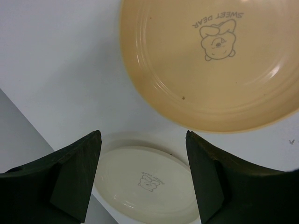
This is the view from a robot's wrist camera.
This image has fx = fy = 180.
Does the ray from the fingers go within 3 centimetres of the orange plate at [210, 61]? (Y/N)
N
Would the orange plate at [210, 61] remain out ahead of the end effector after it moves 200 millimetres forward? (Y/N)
N
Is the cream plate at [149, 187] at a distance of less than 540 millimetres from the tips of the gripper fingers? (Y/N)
Y
